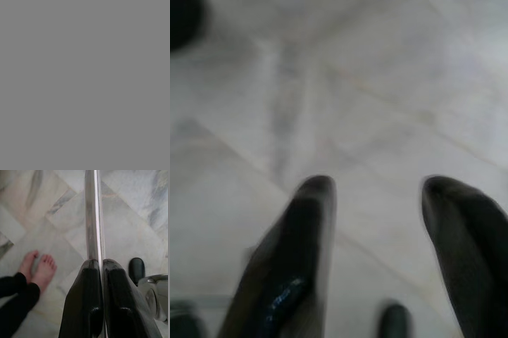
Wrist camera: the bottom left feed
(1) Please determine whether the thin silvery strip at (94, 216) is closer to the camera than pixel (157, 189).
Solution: yes
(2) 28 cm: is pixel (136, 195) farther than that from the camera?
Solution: yes
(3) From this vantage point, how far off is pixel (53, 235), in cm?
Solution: 75.0 cm
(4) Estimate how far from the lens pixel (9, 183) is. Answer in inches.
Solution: 33.7 in
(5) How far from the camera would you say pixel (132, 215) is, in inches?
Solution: 26.1 in
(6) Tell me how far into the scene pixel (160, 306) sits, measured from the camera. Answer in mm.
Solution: 270 mm
